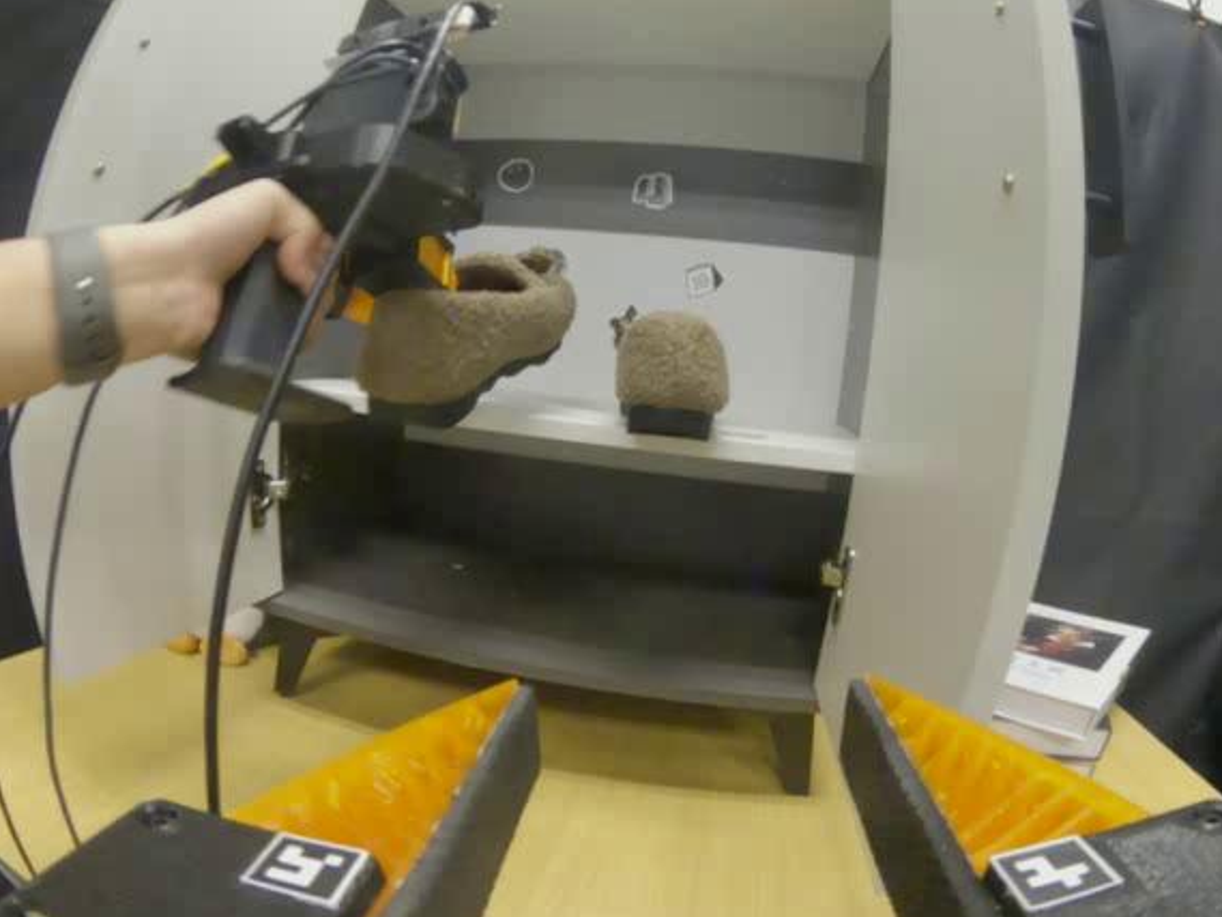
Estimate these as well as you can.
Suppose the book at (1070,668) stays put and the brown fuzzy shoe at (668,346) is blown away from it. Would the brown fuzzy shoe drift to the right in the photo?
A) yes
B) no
B)

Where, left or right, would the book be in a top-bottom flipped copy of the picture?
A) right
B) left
A)

